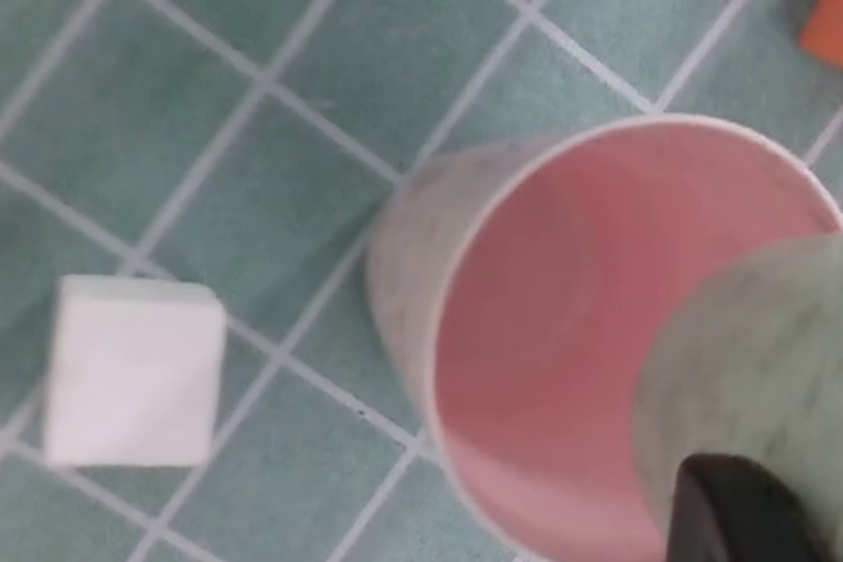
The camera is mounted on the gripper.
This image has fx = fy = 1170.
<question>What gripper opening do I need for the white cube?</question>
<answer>0.034 m</answer>
